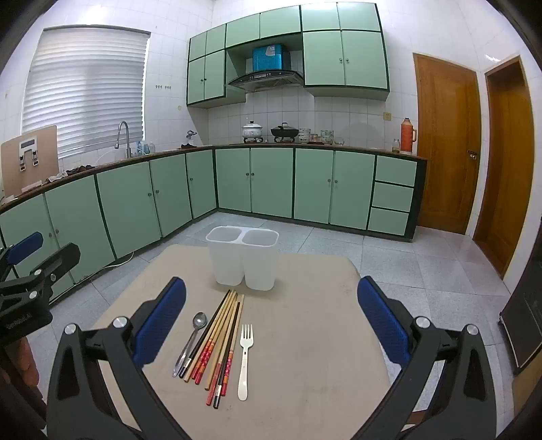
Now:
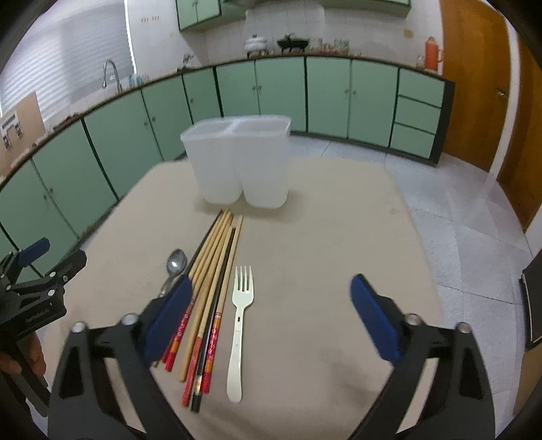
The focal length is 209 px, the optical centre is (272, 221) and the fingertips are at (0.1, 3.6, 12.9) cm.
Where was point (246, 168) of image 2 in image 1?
[248, 265]
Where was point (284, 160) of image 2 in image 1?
[273, 261]
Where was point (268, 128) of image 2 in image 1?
[264, 239]
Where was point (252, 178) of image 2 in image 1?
[252, 271]
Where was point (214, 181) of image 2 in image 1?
[226, 271]
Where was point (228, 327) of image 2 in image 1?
[238, 358]
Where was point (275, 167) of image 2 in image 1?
[267, 265]
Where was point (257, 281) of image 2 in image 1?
[255, 334]
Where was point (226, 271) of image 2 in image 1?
[235, 328]
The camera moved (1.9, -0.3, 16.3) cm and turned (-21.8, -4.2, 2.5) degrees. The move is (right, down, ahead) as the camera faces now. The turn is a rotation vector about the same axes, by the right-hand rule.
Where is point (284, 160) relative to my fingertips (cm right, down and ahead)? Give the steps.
Same point in image 1: (273, 261)
Lens distortion: too large to triangulate
Depth ≈ 26.1 cm
Right of the camera ≈ 1.6 cm
Down from the camera ≈ -7.9 cm
Offset = (right, down, depth) − fingertips = (1.6, -7.9, 26.1) − (0.1, 3.6, 12.9) = (1.5, -11.5, 13.2) cm
Between the fingers? no
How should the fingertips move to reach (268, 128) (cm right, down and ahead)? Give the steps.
Same point in image 1: (264, 239)
Lens distortion: too large to triangulate
Depth ≈ 28.1 cm
Right of the camera ≈ -0.6 cm
Down from the camera ≈ -13.6 cm
Offset = (right, down, depth) − fingertips = (-0.6, -13.6, 28.1) − (0.1, 3.6, 12.9) = (-0.7, -17.2, 15.2) cm
Between the fingers? no
